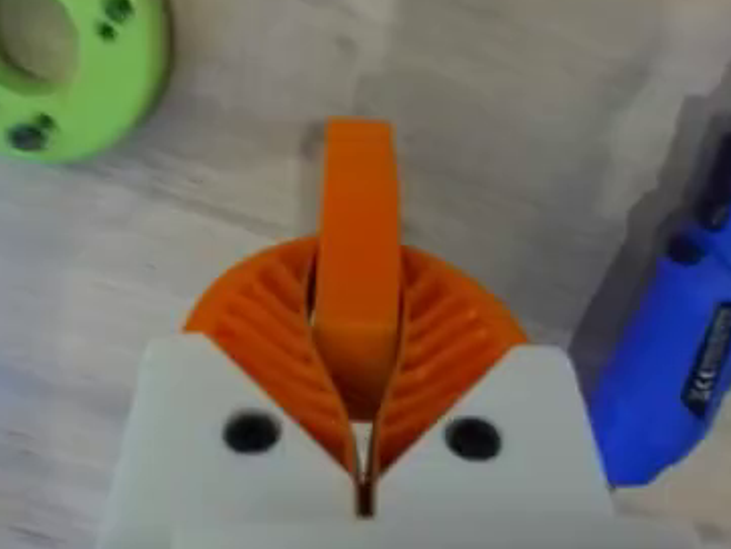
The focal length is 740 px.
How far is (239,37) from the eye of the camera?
0.263m

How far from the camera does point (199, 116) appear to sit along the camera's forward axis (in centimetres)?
27.7

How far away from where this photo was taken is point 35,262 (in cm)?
30.4

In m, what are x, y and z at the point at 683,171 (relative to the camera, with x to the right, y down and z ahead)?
(0.125, -0.041, 0.296)

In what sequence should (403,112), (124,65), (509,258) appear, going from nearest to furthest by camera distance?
(124,65)
(403,112)
(509,258)

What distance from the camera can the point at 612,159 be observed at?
0.292m

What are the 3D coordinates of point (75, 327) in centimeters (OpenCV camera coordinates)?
(-12.6, 2.3, 31.9)

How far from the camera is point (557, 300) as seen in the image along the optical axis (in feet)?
1.054

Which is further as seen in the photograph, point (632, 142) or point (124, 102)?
point (632, 142)

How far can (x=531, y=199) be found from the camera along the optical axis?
11.76 inches

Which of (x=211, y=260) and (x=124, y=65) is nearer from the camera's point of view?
(x=124, y=65)

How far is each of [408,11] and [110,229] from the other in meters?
0.146

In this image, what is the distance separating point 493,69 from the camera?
0.895ft

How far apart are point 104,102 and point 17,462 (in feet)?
0.644

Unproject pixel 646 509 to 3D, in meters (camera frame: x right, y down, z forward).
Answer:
(0.139, 0.116, 0.376)

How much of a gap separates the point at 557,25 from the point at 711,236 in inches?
3.74

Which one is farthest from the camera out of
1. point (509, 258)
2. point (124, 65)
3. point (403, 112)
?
point (509, 258)

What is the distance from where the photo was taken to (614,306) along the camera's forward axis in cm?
32.4

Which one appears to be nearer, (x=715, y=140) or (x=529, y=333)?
(x=715, y=140)

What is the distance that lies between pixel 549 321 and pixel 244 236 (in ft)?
0.449

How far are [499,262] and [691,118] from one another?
0.092 m

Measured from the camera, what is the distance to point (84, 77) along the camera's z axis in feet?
0.813

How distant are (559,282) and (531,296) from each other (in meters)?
0.013
